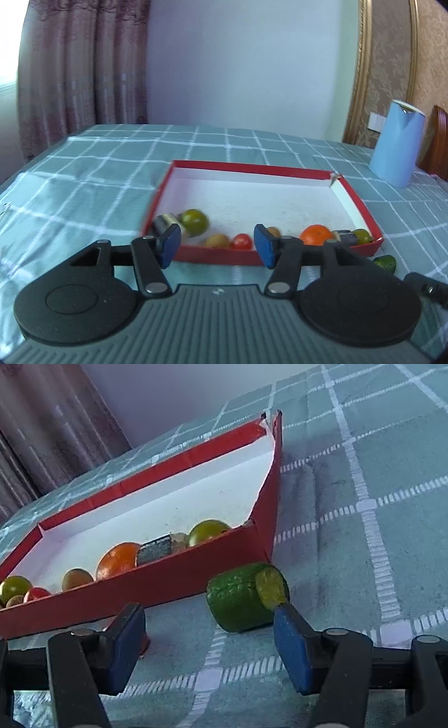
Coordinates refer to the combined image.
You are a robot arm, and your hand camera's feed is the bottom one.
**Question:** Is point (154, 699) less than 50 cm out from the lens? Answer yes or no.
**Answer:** Yes.

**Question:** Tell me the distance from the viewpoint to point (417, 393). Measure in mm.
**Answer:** Around 352 mm.

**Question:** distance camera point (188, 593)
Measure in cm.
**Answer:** Around 25.8 cm.

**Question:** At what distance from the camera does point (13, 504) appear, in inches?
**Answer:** Around 42.6 in.

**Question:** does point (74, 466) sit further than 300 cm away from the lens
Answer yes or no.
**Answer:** No.

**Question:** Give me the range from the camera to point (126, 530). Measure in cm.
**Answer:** Around 41.0 cm.

